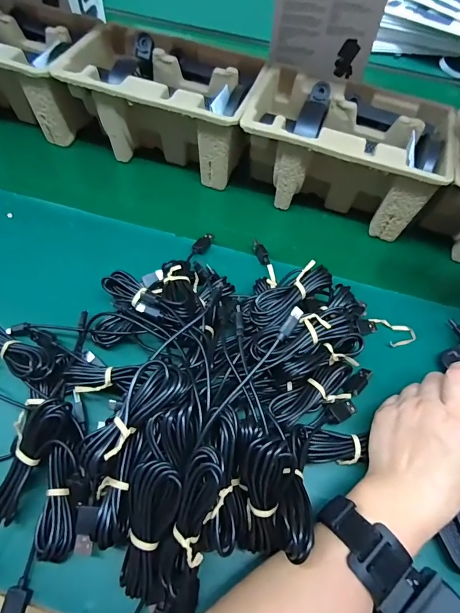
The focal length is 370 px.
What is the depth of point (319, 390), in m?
0.31
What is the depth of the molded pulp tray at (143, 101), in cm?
47.4
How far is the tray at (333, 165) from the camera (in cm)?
44.8
